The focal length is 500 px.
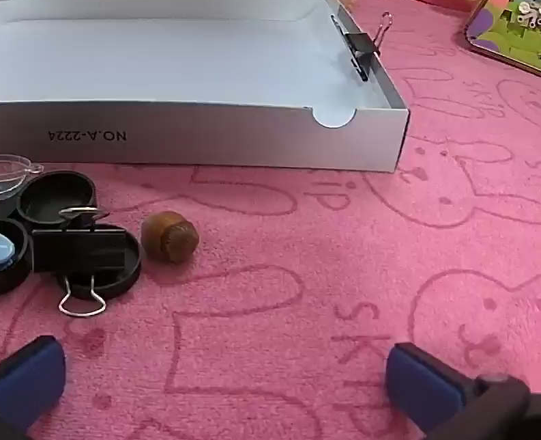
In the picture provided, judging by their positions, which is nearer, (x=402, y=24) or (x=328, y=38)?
(x=328, y=38)

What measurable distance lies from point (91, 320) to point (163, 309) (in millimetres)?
26

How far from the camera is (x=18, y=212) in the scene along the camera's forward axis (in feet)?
0.609

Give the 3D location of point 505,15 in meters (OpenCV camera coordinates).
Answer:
(0.205, -0.174, 0.380)

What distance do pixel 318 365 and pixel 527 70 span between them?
36.1cm

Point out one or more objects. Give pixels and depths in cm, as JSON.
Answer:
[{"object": "black binder clip", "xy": [361, 52], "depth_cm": 28.8}, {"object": "shallow white box", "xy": [127, 145], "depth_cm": 22.6}]

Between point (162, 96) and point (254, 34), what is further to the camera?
point (254, 34)

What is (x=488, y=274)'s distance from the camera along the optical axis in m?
0.201

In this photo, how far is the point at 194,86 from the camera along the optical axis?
298mm

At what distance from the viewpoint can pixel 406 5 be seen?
50.4 centimetres

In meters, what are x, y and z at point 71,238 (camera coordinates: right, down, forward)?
(-0.070, 0.006, 0.169)

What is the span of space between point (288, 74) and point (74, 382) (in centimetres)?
23.9

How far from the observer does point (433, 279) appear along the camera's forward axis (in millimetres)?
196

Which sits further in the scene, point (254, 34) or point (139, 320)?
point (254, 34)

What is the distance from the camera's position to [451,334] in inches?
6.90

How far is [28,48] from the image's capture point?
1.110 feet

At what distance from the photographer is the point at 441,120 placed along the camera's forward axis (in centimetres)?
30.0

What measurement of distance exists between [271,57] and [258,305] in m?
0.216
